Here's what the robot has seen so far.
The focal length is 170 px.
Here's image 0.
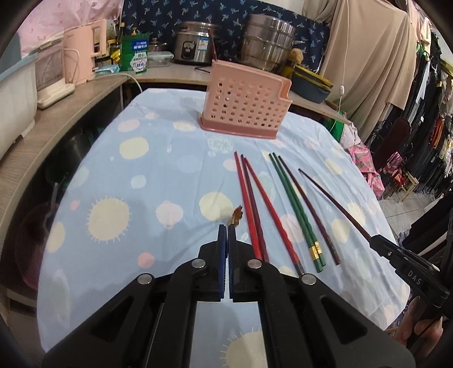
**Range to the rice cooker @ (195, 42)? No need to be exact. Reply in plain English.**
That's 64cm.

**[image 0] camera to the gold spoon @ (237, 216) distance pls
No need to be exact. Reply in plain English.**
Close to 22cm.

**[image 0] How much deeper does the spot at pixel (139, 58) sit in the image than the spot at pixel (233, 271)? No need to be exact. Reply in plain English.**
I'd say 42cm.

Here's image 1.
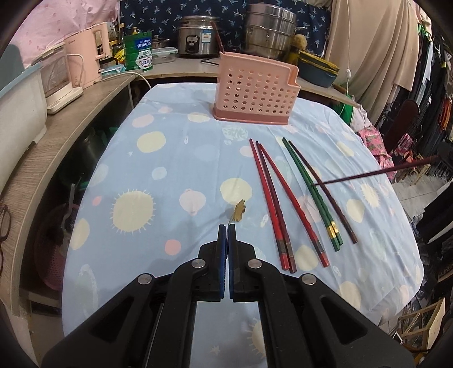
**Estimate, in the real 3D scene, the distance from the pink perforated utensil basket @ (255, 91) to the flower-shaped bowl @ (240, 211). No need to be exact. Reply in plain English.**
Just about 24cm.

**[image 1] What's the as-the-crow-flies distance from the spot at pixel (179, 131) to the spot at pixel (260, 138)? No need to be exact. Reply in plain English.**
Looks like 16cm.

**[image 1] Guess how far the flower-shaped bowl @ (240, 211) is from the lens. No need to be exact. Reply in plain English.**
Roughly 22cm from the viewpoint.

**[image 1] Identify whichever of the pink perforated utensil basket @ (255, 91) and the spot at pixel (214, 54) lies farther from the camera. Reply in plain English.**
The spot at pixel (214, 54) is deeper.

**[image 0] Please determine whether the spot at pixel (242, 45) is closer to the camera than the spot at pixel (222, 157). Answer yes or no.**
No

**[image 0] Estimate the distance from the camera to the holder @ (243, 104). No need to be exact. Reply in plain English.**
It's about 32cm away.

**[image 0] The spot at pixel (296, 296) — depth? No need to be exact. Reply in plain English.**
Somewhere near 6cm.

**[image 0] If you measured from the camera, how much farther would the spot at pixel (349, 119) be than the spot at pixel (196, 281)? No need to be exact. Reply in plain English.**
About 105cm further away.

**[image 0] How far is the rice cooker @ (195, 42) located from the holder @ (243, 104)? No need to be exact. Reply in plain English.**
Best guess: 66cm.

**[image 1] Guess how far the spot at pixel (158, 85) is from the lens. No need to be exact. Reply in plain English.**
49cm.

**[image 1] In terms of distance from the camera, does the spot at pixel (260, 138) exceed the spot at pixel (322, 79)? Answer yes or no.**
No

